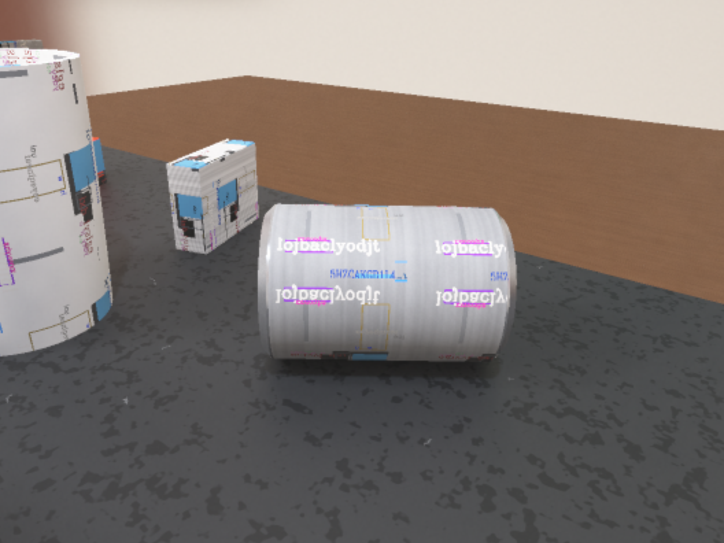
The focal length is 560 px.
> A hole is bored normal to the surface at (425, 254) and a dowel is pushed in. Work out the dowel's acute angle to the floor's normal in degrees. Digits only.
44
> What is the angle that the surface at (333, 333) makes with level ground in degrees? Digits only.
79
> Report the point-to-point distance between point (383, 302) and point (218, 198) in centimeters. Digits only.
19.4
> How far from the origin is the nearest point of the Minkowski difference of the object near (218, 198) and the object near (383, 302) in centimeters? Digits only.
9.4
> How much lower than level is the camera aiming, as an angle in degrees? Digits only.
26
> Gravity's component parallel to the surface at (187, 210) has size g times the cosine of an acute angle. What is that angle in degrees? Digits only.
0
